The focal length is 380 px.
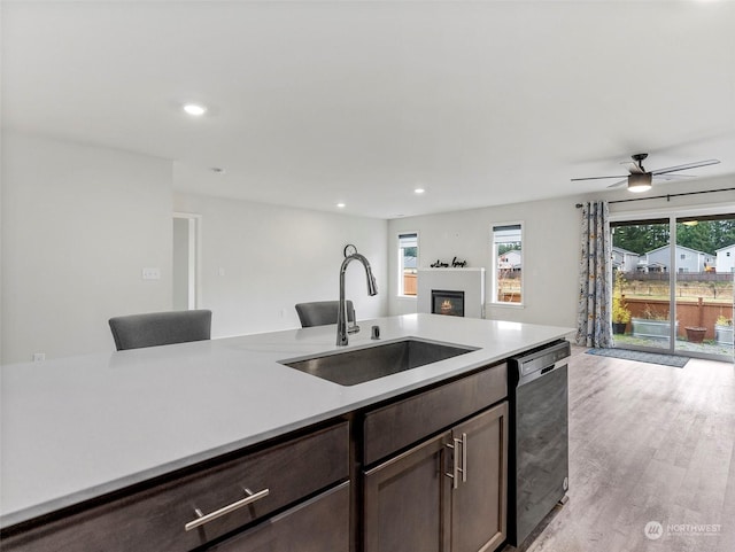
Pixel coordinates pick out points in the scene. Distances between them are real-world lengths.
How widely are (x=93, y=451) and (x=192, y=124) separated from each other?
10.1ft

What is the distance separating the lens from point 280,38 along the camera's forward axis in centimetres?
200

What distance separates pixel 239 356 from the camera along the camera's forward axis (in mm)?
1483

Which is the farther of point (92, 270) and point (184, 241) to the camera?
point (184, 241)

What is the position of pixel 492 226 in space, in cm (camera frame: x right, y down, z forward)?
(239, -95, 732)

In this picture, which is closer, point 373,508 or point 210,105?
point 373,508

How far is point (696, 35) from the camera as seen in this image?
6.43 feet

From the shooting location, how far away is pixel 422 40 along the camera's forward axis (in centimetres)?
201

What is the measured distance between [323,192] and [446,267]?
330 cm

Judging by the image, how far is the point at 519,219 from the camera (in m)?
6.90

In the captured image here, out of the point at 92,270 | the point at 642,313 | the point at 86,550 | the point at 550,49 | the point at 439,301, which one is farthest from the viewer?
the point at 439,301

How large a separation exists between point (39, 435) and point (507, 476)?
5.20 ft

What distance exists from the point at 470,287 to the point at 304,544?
6.94 m

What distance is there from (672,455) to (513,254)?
4.86m

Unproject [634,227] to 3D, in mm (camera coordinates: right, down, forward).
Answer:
(4034, -729, 5762)

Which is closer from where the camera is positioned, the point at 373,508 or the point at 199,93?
the point at 373,508

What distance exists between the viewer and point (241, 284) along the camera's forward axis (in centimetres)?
669

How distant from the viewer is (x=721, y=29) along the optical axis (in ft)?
6.28

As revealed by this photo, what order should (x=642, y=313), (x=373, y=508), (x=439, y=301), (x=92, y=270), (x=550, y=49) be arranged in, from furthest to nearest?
(x=439, y=301)
(x=642, y=313)
(x=92, y=270)
(x=550, y=49)
(x=373, y=508)

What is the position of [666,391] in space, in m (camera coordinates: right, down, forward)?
(3.03, 1.18, 3.87)

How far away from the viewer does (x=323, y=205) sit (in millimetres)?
7207

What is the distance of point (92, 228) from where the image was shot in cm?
370

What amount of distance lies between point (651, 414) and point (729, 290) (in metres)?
3.10
